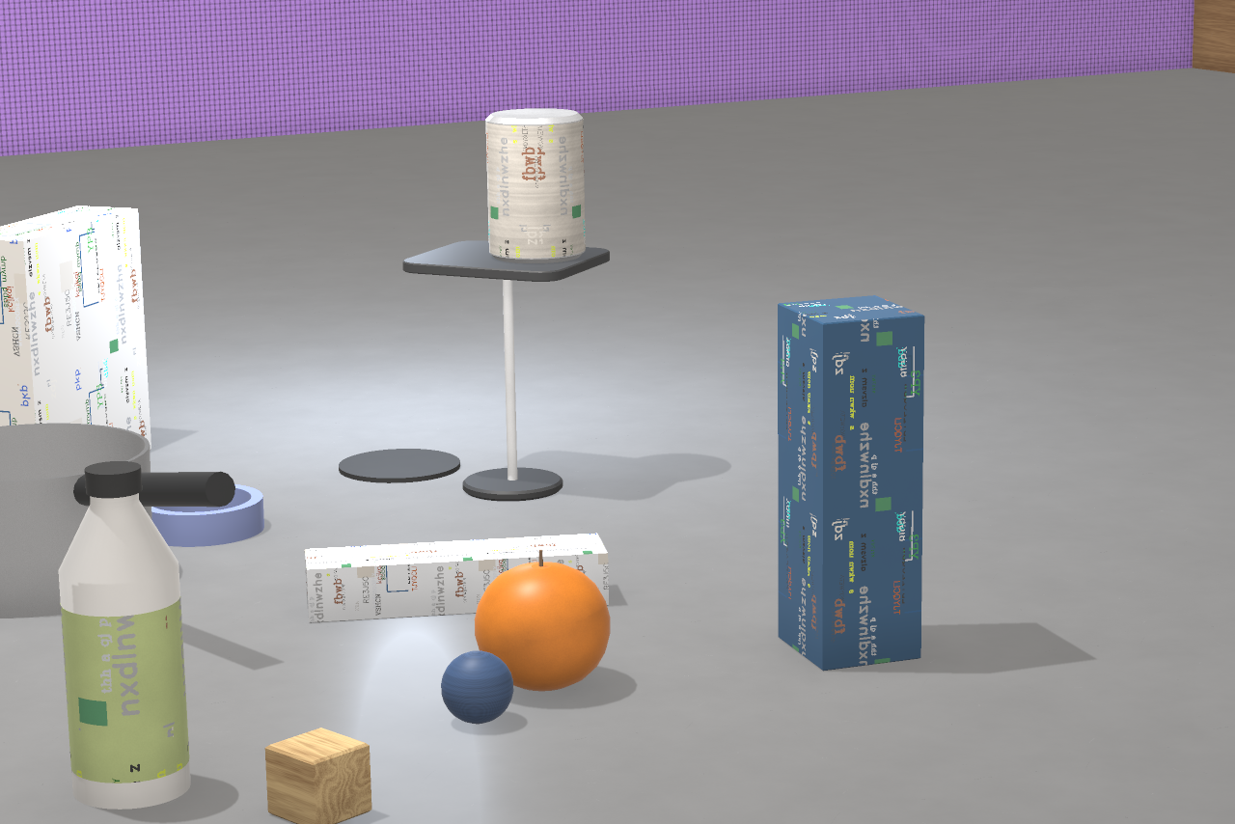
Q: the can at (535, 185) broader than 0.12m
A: no
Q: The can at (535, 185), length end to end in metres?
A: 0.12m
